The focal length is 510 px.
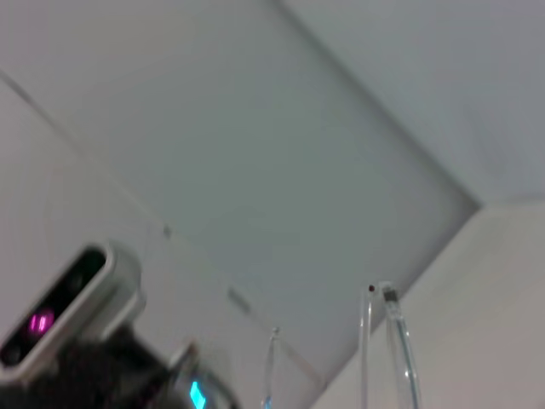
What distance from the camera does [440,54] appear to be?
1.967ft

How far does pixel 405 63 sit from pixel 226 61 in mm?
243

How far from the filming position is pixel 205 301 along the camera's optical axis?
726 mm

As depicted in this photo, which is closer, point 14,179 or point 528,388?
point 528,388

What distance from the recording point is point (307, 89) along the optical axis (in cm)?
74.3

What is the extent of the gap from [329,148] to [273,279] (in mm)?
205

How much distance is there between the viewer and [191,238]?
2.362 ft

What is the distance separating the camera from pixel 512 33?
503 millimetres

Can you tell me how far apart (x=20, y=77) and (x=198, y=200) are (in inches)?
10.83

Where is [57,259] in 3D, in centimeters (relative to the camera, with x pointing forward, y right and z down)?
(68.9, -29.2, 7.1)

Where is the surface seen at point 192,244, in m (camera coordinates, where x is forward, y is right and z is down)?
(0.720, -0.120, 0.055)

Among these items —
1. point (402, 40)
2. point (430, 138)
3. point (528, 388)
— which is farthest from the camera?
point (430, 138)

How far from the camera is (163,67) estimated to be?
2.317 feet

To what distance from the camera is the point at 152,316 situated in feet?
2.342

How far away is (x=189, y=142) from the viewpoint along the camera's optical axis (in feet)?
2.350

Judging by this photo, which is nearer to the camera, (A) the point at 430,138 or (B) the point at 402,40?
(B) the point at 402,40

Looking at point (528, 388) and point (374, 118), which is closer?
point (528, 388)

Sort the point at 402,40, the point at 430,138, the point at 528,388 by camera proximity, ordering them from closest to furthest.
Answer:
the point at 528,388 → the point at 402,40 → the point at 430,138

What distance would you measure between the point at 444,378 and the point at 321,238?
10.63 inches

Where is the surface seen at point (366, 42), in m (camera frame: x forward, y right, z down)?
(0.684, 0.117, -0.216)

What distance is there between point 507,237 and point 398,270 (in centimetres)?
16.2

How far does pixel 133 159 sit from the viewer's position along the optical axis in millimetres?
703

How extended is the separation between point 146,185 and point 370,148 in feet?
1.072
